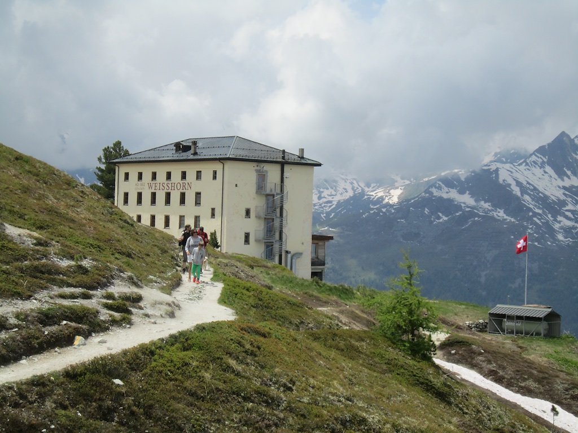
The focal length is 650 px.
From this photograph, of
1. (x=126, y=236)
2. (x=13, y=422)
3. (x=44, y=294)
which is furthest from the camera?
(x=126, y=236)

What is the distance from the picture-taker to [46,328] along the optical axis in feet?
59.5

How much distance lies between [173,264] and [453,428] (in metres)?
21.6

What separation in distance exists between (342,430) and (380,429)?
155 centimetres

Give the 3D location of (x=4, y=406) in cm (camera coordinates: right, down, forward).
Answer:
(-567, 378, 1298)

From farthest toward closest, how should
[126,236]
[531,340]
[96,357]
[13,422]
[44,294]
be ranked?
[531,340], [126,236], [44,294], [96,357], [13,422]

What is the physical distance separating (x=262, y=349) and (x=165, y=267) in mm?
16495

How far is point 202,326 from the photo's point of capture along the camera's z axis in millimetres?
22484

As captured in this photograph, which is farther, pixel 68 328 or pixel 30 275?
pixel 30 275

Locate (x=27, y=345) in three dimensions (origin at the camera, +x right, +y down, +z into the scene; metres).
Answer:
(-6.67, 3.29, 16.66)

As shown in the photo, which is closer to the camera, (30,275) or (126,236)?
(30,275)

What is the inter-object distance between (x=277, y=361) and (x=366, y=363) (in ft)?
27.5

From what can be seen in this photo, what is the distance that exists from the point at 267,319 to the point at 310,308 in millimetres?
8007

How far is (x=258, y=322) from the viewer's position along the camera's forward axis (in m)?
29.2

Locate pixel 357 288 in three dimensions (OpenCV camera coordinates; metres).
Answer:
(6.85, 7.19, 65.19)

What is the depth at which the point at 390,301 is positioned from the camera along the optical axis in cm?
3450

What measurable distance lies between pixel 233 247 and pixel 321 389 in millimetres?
59793

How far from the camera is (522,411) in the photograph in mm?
33719

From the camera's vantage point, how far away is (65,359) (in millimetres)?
16531

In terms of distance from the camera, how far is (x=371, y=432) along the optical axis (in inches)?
743

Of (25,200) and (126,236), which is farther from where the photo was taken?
(126,236)

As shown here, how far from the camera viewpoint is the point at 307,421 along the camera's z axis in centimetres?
1775

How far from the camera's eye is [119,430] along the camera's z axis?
45.8ft
